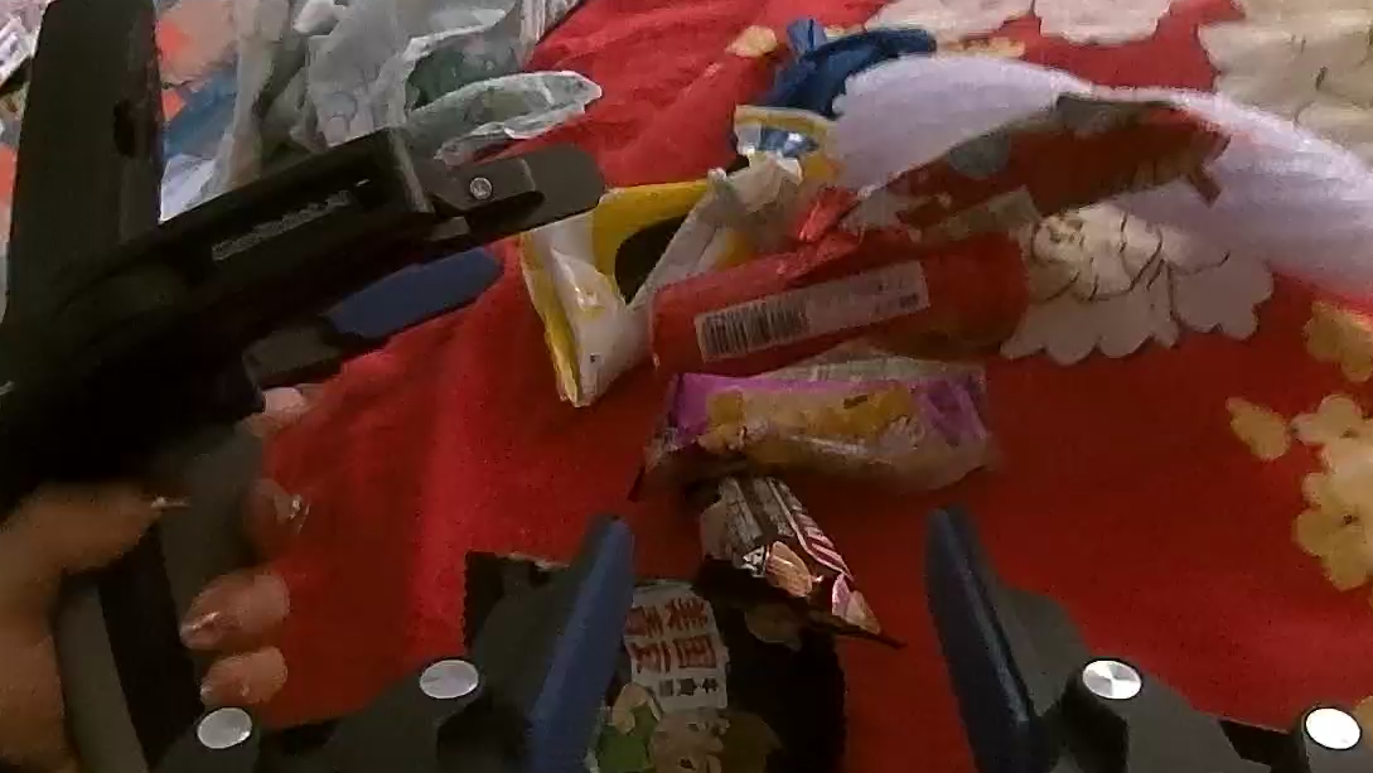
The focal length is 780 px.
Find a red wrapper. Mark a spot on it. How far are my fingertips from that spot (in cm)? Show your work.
Where the fingertips would meet: at (772, 564), depth ≈ 12.9 cm
Red wrapper: at (952, 300), depth ≈ 18.0 cm
Ahead = object depth - fingertip depth = 18.0 - 12.9 = 5.1 cm
Right of the fingertips ≈ 4.3 cm
Down from the fingertips ≈ -4.8 cm
Straight-line distance = √(ahead² + right² + down²) = √(5.1² + 4.3² + (-4.8)²) = 8.2 cm
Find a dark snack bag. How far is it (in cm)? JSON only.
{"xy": [728, 687], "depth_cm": 12.9}
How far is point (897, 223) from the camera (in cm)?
17.4
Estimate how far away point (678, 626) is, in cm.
13.8
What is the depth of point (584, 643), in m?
0.089
